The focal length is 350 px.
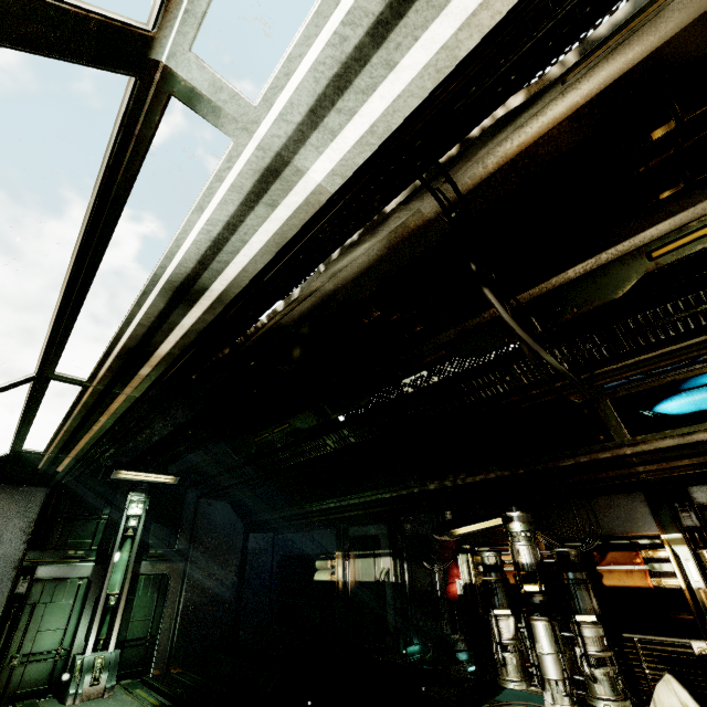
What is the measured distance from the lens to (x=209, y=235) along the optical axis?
2178mm

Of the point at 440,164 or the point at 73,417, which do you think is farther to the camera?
the point at 73,417

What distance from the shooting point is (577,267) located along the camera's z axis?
3447mm

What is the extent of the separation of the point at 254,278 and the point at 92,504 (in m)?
9.89

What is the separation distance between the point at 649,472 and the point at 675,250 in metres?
3.11

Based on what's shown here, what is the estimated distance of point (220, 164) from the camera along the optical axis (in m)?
1.79

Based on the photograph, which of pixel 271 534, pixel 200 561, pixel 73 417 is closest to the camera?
pixel 73 417

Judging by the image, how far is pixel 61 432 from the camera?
205 inches

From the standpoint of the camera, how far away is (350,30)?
135 cm

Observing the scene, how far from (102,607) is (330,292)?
9.51 m

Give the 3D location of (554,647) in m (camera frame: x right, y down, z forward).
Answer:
(2.49, 3.65, 4.39)

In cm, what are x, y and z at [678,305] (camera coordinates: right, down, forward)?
(306, -45, 333)

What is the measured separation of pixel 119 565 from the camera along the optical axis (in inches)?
338

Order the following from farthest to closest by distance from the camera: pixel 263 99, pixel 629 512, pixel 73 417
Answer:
pixel 629 512
pixel 73 417
pixel 263 99

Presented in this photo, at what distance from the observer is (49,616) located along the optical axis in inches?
307

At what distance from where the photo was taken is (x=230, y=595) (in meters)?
10.3

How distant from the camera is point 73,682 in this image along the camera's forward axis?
7.19 meters

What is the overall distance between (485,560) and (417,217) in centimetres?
504

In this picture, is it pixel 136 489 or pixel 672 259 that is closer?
pixel 672 259

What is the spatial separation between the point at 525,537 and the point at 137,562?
951 cm

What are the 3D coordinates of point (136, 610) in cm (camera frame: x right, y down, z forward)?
(-543, 642, 884)

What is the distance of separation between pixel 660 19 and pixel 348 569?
10.4 meters

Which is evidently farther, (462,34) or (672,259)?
(672,259)
